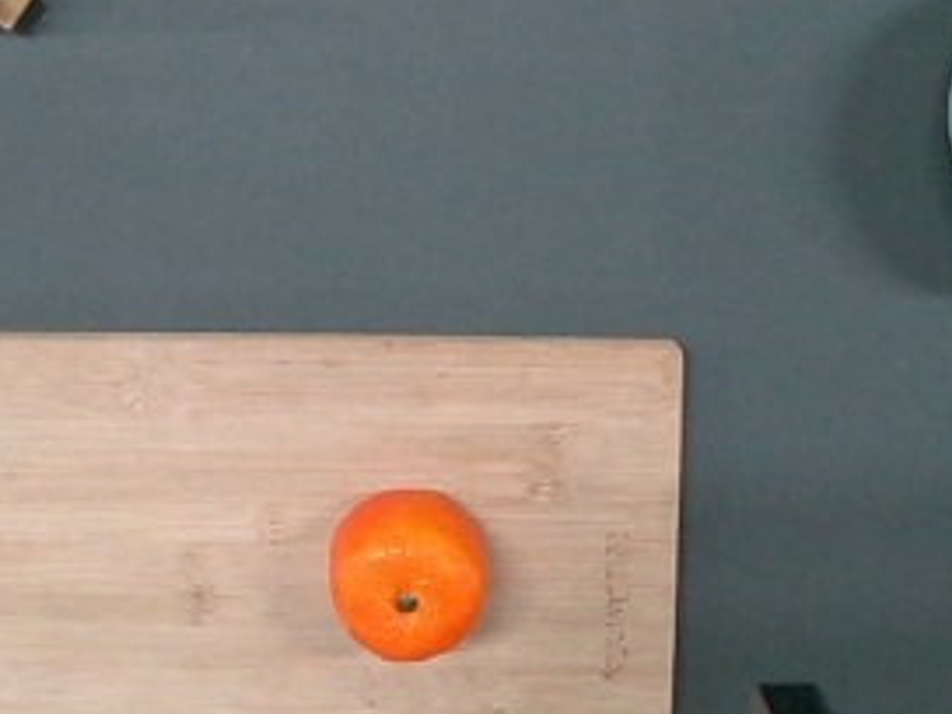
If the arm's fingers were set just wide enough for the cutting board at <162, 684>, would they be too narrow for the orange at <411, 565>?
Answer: no
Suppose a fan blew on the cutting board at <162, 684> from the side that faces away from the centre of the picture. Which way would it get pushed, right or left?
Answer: right
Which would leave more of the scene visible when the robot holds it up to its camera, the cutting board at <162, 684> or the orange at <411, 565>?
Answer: the orange
